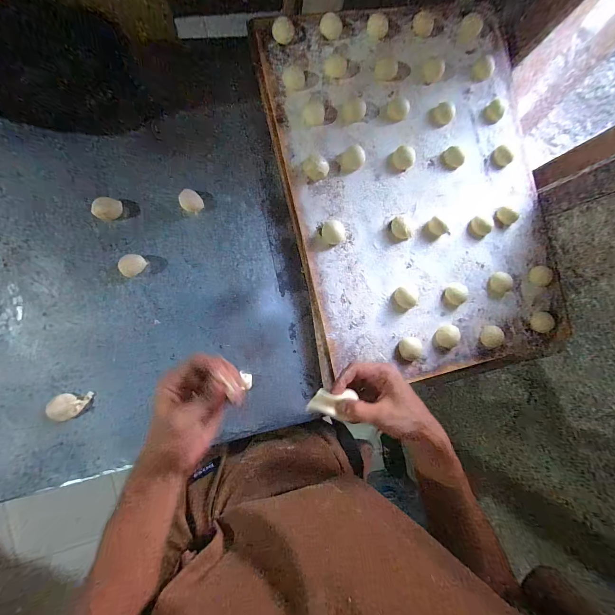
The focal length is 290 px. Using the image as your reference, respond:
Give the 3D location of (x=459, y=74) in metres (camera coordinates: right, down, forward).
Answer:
(0.270, -0.413, 0.521)

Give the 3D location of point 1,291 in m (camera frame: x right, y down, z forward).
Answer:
(-0.419, -0.022, 0.402)

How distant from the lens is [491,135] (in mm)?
526

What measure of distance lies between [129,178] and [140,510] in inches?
17.28

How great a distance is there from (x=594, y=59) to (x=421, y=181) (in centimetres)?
39.0

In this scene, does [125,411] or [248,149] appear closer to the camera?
[125,411]

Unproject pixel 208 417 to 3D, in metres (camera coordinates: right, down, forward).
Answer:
(-0.098, 0.109, 0.290)

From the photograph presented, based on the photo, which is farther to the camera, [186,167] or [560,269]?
[560,269]

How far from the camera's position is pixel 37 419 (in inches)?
15.80

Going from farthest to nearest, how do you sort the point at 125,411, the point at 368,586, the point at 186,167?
the point at 186,167, the point at 125,411, the point at 368,586

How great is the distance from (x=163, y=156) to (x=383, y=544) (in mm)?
573

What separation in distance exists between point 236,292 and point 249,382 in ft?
0.459

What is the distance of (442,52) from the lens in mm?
513

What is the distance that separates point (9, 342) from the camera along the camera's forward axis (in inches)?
15.81

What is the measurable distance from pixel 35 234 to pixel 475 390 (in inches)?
28.20

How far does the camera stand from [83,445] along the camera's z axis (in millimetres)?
411

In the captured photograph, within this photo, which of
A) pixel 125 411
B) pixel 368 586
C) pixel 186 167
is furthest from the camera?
pixel 186 167

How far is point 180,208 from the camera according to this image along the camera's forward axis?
1.480 feet

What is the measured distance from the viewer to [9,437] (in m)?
0.394

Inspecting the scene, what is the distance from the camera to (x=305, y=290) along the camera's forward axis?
47.6cm

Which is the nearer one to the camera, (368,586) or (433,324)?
(368,586)

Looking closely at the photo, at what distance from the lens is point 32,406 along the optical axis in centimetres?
40.1

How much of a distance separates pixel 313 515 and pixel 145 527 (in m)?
0.159
